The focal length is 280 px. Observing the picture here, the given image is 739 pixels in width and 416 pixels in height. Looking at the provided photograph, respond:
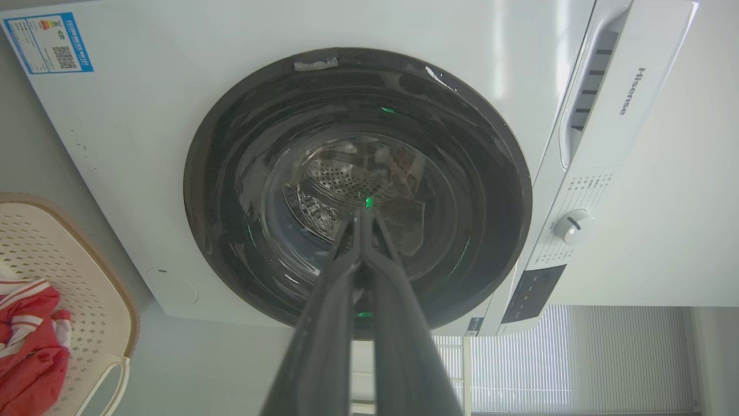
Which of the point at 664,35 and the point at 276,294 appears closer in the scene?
the point at 664,35

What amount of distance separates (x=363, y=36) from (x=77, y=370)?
1.984 feet

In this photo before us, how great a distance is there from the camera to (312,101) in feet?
1.070

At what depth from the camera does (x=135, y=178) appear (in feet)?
1.426

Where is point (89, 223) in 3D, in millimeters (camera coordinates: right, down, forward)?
(-485, 43, 469)

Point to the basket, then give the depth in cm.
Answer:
(70,271), 35.0 cm

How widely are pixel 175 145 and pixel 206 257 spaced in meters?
0.180

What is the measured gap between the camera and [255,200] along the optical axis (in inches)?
16.99

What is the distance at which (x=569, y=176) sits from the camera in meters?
0.411

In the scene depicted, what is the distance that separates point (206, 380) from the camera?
0.759 metres

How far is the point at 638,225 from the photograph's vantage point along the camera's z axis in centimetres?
52.0

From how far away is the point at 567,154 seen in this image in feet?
1.280

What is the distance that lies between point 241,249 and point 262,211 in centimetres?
7.4

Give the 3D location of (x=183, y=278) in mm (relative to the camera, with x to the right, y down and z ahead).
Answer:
(-358, 153, 539)

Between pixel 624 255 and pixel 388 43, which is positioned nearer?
pixel 388 43

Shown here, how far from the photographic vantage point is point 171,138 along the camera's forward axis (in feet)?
1.291

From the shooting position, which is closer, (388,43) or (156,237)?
(388,43)

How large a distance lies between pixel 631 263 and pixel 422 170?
530 millimetres
